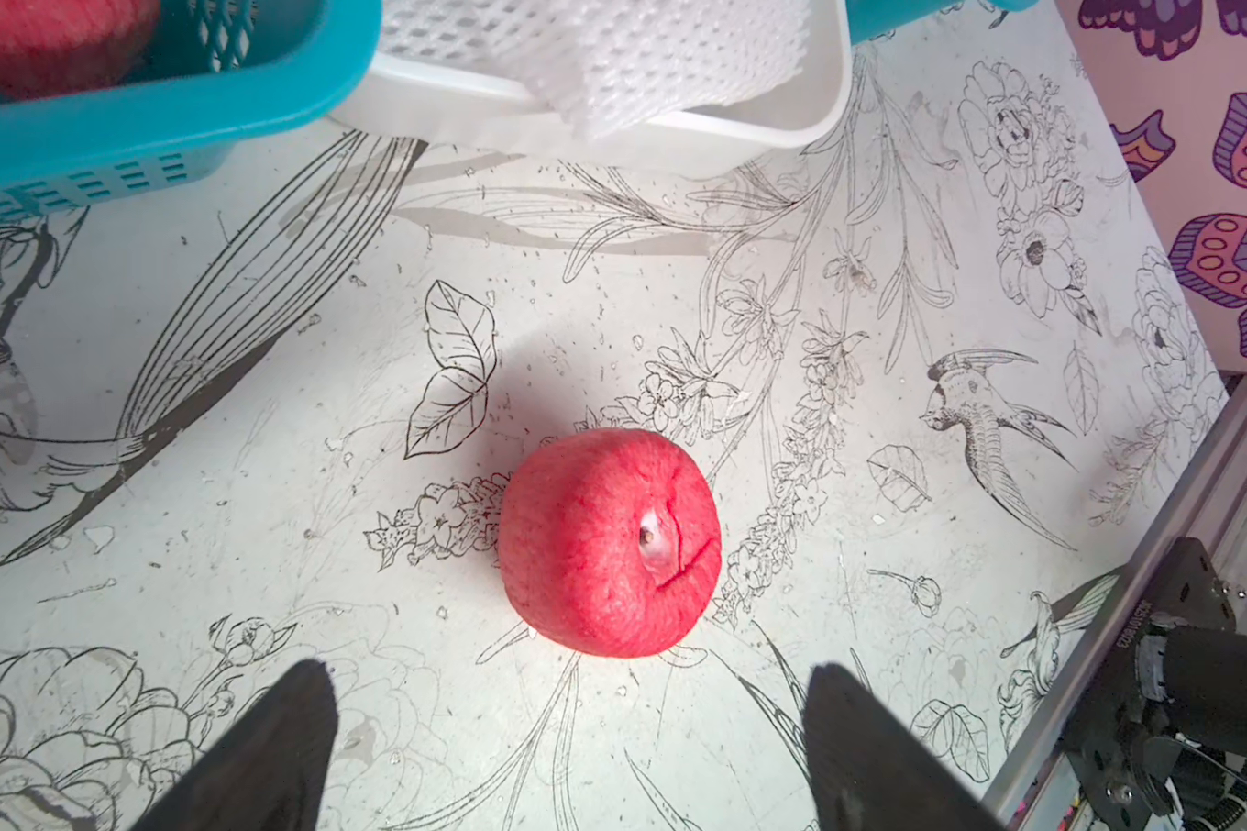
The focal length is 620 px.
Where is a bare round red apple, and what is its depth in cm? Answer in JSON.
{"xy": [606, 510], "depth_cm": 18.4}
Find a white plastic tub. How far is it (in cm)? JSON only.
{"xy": [386, 105], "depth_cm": 21.4}
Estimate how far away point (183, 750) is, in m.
0.189
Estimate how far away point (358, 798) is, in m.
0.206
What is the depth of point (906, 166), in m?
0.381
